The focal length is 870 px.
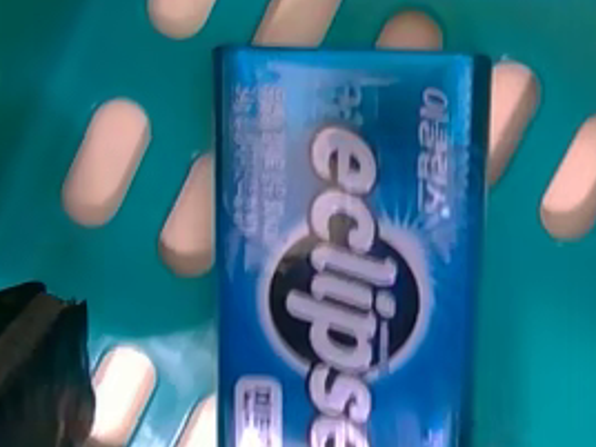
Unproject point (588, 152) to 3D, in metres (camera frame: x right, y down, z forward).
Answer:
(0.047, -0.012, 0.136)

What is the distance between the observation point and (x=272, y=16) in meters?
0.138

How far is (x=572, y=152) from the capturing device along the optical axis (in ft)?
0.446

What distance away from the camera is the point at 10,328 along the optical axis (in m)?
0.111

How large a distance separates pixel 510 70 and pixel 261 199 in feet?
0.144

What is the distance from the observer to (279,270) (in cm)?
13.3

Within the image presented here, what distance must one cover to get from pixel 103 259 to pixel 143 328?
13 mm

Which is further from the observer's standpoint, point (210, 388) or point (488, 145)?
point (210, 388)

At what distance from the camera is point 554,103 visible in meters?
0.135

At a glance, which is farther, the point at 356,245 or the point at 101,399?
the point at 101,399

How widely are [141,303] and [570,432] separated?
2.97 inches

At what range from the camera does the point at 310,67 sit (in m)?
0.127

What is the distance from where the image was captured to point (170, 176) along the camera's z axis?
0.145 metres

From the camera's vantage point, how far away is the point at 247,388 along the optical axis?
0.136 meters

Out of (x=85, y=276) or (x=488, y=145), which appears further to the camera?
(x=85, y=276)

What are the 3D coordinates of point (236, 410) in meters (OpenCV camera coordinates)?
(-0.009, 0.029, 0.137)

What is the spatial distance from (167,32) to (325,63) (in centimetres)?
2.9

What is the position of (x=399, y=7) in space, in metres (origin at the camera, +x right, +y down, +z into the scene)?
(0.016, -0.034, 0.135)

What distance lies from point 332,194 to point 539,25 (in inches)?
1.67

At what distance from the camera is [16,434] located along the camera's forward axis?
0.333 feet

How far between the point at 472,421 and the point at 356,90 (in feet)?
0.182
